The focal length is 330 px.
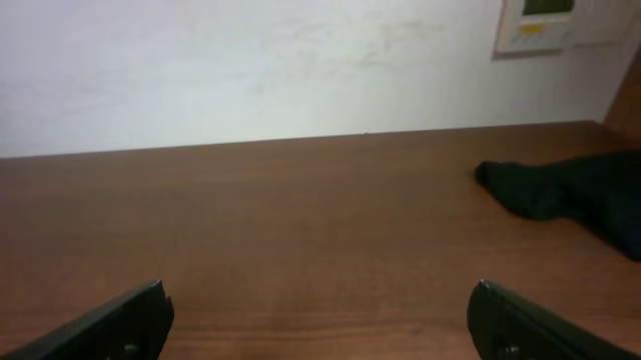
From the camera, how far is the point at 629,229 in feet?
1.146

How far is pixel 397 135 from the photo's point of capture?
62.3 cm

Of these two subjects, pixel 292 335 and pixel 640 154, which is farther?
pixel 640 154

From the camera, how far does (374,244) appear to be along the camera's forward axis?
374mm

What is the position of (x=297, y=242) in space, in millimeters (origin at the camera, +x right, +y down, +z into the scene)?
(-23, 75, 383)

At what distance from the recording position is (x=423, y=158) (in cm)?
54.1

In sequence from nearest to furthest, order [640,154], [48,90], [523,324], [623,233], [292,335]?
1. [523,324]
2. [292,335]
3. [623,233]
4. [640,154]
5. [48,90]

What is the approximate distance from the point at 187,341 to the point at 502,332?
277mm

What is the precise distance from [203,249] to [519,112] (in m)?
0.617

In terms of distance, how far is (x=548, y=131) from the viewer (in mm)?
607

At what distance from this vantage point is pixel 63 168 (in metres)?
0.578

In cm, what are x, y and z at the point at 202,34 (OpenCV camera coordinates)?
(-18.8, -23.6, 52.8)

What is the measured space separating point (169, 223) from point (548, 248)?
454 mm

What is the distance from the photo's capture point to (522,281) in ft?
1.044

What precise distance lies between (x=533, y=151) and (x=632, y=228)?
21.8 centimetres

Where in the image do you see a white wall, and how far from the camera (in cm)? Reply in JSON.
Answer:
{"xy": [251, 60], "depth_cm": 55.4}

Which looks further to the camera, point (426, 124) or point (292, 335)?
point (426, 124)

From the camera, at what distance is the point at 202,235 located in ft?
1.321
